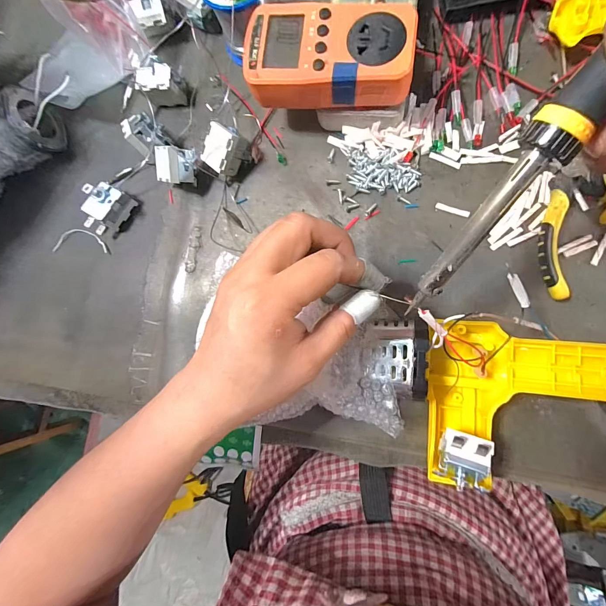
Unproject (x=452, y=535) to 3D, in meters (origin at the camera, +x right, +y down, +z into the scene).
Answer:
(0.131, 0.201, 0.273)

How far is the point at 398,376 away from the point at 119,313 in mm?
263

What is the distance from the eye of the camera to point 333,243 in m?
0.17

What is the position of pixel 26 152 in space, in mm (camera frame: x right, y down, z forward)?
(-270, -149, 322)

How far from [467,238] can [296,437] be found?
221 millimetres

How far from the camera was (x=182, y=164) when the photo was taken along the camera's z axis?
0.928ft

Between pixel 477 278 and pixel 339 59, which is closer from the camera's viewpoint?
pixel 339 59

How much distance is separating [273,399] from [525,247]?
0.23 m

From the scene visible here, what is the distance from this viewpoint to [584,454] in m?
0.23

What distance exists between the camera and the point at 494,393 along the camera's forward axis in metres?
0.23

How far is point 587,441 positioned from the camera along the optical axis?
0.770 feet

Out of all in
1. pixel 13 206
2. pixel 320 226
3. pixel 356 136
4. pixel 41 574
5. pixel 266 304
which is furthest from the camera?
pixel 13 206

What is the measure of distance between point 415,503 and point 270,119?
1.269ft

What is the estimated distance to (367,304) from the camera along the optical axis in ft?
0.57

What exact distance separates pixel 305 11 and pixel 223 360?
0.860ft

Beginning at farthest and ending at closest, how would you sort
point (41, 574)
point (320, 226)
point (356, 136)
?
point (356, 136), point (41, 574), point (320, 226)

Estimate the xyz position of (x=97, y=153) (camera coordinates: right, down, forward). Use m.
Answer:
(-0.214, -0.158, 0.339)

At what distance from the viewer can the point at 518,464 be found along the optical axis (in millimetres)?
241

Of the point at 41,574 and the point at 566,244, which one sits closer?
the point at 41,574

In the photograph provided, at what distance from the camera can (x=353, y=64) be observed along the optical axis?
0.714ft

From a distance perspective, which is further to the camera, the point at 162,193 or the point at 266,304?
the point at 162,193

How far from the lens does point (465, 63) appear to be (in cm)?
26.5

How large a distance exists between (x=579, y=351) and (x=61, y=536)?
347mm
